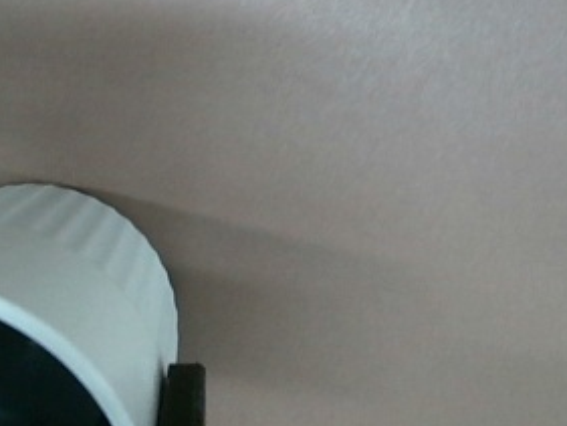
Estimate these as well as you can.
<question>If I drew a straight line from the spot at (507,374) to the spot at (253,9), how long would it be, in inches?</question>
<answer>4.8 in</answer>
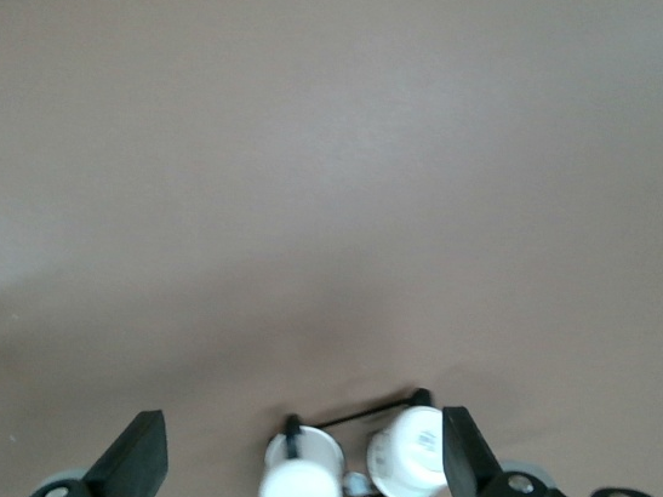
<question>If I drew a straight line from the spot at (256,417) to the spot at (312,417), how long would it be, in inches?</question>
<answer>3.1 in</answer>
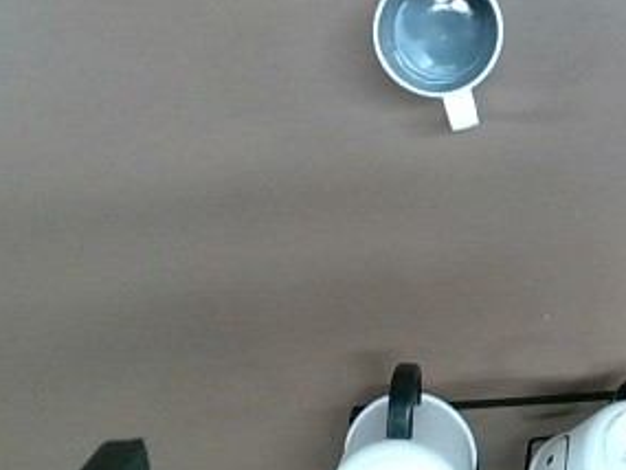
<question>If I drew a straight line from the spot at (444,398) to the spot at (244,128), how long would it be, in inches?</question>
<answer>10.2 in</answer>
